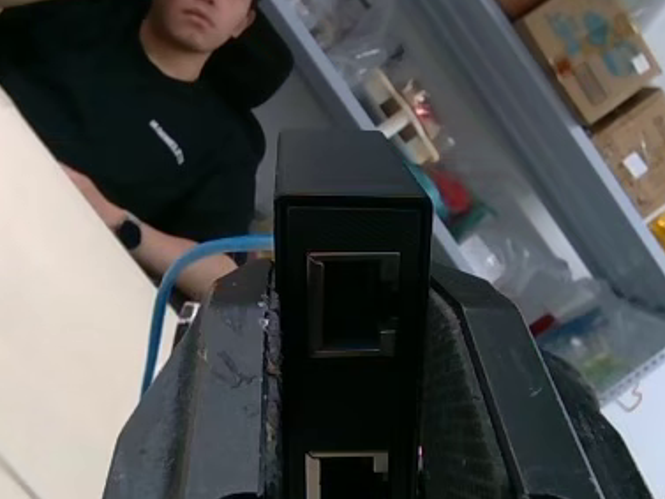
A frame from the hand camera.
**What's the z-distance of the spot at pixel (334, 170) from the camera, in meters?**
0.096 m

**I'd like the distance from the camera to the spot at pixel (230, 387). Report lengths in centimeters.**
6.8 cm

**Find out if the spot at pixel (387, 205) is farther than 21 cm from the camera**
nope

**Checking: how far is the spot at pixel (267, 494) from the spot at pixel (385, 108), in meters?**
1.601 m

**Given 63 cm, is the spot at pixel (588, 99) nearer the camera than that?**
nope

